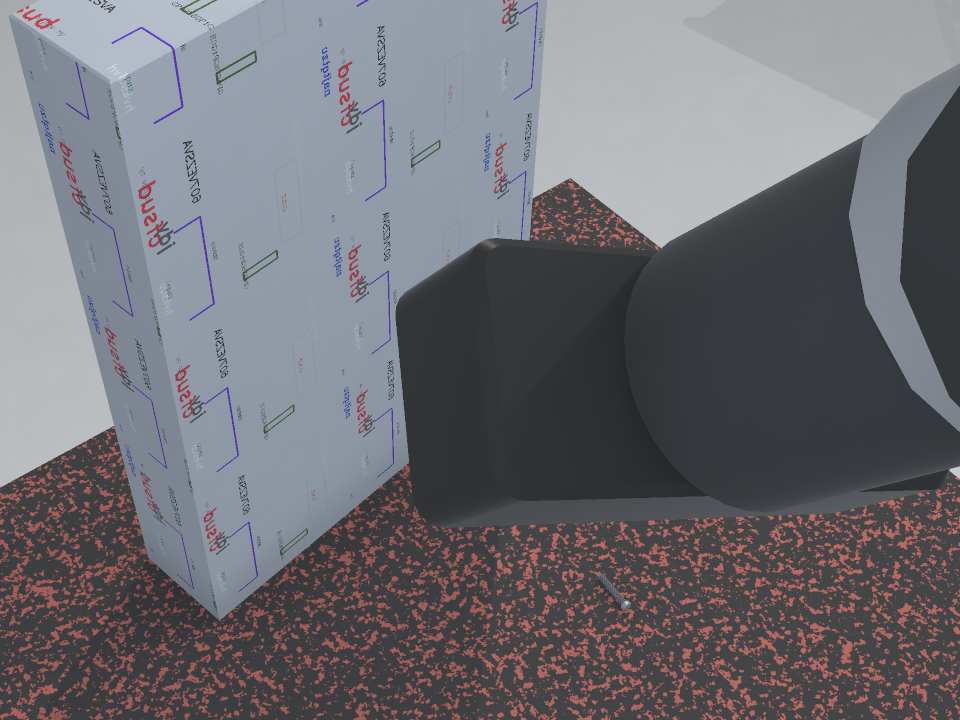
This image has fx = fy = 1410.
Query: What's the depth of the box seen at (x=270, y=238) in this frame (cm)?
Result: 51.3 cm
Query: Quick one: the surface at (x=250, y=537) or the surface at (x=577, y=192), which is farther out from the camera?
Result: the surface at (x=577, y=192)
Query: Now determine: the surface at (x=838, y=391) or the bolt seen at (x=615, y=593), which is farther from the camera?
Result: the bolt seen at (x=615, y=593)
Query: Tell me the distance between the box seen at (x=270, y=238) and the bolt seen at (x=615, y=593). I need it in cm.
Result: 24.4 cm
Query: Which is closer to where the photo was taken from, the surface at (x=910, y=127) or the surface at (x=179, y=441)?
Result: the surface at (x=910, y=127)
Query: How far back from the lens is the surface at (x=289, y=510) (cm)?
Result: 63.0 cm
